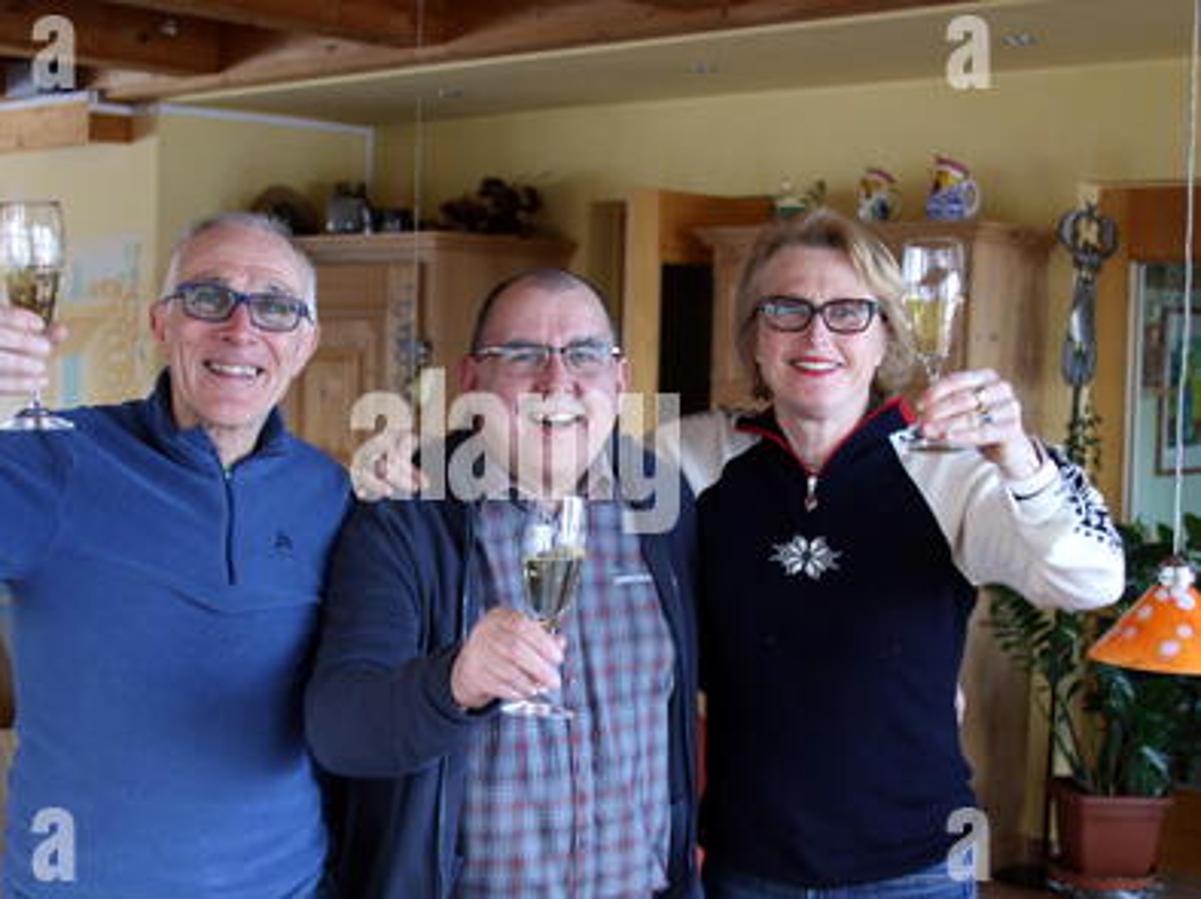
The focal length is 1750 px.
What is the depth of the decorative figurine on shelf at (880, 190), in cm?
605.5
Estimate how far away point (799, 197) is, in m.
6.32
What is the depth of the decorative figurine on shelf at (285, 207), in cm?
772.7
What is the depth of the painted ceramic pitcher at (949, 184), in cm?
581.6
